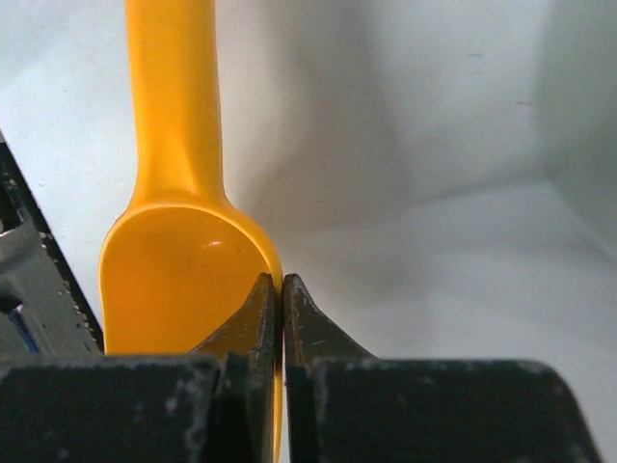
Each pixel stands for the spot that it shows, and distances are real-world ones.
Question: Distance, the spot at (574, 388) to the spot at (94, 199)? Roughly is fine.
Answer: 8 inches

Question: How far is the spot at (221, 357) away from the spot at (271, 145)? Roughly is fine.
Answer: 4 inches

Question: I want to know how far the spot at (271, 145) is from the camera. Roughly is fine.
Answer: 6 inches

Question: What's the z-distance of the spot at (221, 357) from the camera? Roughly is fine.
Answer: 3 inches

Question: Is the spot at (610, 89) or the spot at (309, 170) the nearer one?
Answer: the spot at (610, 89)

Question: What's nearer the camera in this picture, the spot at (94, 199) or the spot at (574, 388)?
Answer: the spot at (574, 388)

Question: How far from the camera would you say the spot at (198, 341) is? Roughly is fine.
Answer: 6 inches

